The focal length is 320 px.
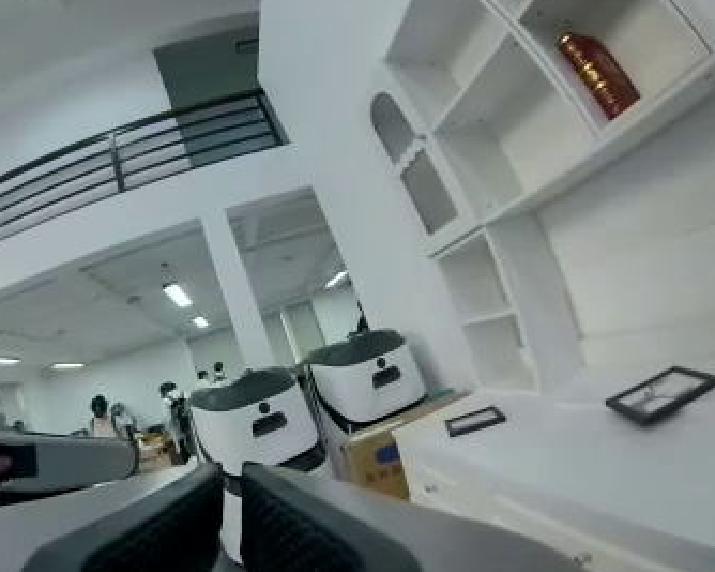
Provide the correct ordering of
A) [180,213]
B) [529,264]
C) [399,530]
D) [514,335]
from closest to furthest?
[399,530]
[529,264]
[514,335]
[180,213]

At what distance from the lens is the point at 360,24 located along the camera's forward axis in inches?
56.66

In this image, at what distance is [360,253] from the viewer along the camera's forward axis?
2.373m

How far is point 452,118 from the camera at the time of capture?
99.1 cm

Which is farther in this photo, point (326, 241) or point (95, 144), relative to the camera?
point (326, 241)

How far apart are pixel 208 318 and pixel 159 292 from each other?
3.712ft

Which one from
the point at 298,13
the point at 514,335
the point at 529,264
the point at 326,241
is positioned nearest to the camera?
the point at 529,264

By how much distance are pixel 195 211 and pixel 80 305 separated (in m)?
2.271

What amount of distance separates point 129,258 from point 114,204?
737mm

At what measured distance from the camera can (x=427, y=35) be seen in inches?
39.75

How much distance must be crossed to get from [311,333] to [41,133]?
4798 millimetres

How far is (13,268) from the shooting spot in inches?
67.01

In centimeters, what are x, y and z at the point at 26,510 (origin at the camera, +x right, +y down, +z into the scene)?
(-7.0, 5.4, 3.8)

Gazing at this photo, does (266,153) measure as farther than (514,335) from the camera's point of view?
Yes

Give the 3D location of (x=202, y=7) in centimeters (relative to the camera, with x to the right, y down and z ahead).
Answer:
(-149.4, -335.8, 287.2)

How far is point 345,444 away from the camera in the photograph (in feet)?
4.195

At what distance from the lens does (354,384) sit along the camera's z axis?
1.630 m

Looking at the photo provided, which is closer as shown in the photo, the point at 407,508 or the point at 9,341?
the point at 407,508

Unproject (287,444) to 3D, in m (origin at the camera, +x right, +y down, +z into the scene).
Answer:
(-0.275, 0.714, 1.352)

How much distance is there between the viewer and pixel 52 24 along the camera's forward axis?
1.889 m

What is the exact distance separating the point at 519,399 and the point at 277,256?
3.746 m

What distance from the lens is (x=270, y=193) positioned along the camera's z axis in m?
2.614

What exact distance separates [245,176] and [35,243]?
1975 mm
